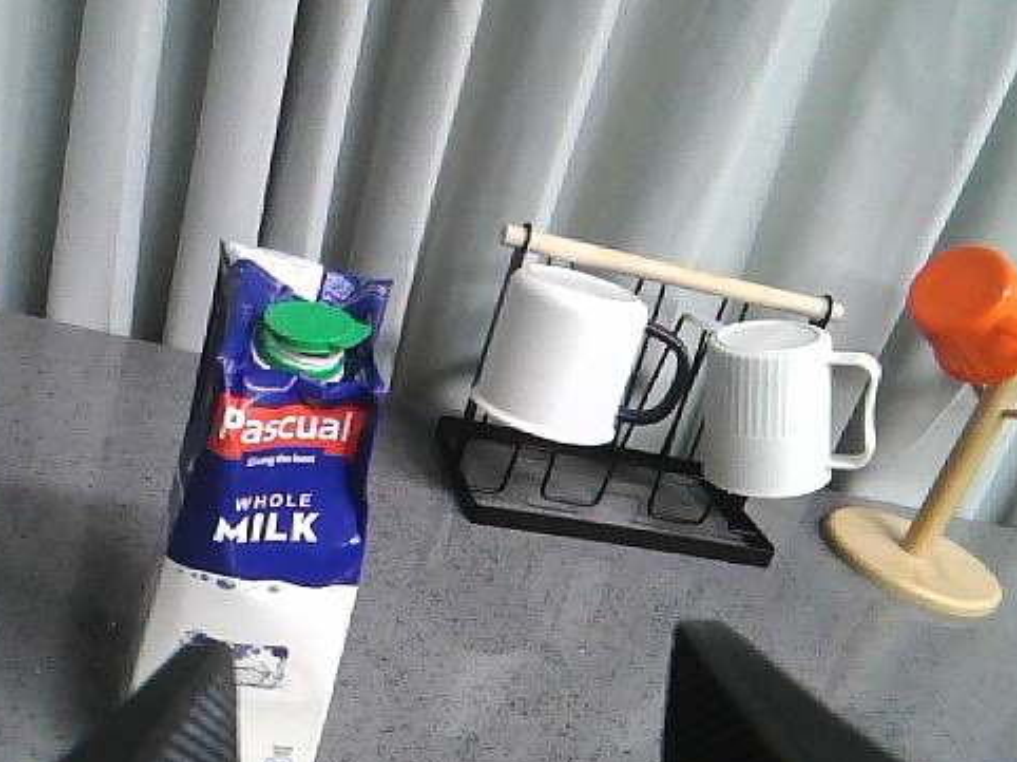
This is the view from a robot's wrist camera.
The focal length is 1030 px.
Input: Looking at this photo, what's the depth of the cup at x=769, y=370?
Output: 64.7 centimetres
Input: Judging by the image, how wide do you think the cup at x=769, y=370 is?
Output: 11.0 centimetres
